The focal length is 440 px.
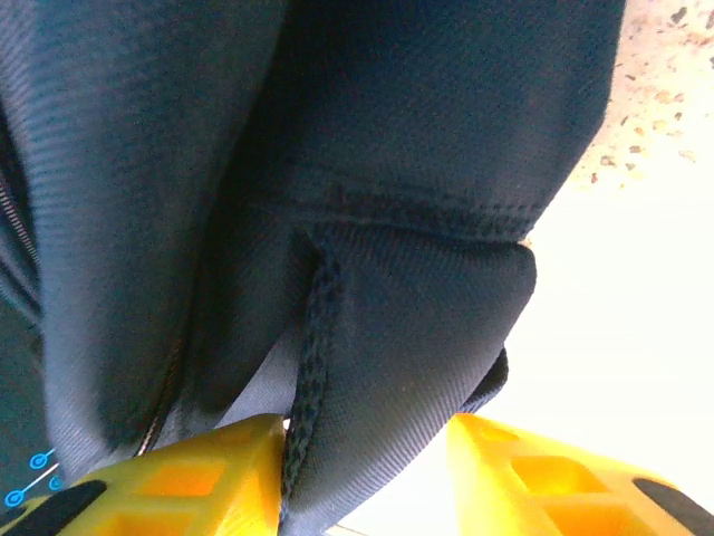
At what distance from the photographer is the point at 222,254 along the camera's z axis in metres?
0.07

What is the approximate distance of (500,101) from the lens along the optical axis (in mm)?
68

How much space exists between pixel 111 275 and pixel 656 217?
0.372 ft

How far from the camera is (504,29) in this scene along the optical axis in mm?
65

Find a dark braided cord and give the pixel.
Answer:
[312,335]

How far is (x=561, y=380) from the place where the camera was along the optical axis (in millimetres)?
140

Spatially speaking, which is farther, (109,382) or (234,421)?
(234,421)

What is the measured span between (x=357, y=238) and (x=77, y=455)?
6.3 centimetres

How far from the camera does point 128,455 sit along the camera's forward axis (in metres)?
0.08

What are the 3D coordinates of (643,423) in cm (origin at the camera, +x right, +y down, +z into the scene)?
(8.7, 4.6, 13.1)

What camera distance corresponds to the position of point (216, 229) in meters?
0.07

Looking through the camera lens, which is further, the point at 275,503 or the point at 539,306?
the point at 539,306

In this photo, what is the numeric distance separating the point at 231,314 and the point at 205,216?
0.063ft

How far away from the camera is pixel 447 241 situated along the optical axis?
7.2cm

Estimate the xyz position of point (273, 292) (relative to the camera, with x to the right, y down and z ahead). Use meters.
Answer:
(-0.015, 0.003, 0.076)

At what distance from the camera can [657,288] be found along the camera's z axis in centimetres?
11.0

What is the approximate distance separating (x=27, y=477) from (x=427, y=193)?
0.68 m

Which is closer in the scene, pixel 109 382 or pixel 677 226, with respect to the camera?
pixel 109 382
